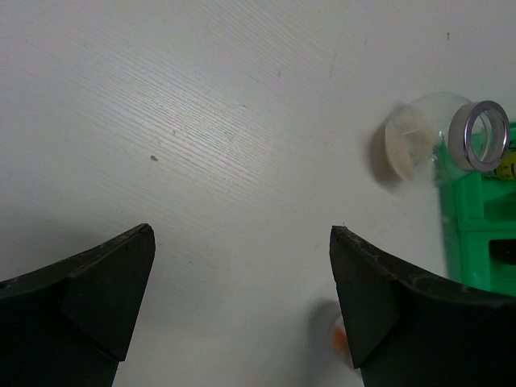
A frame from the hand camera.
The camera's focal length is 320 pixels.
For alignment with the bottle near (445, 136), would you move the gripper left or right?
Right
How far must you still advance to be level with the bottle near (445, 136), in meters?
About 0.155 meters
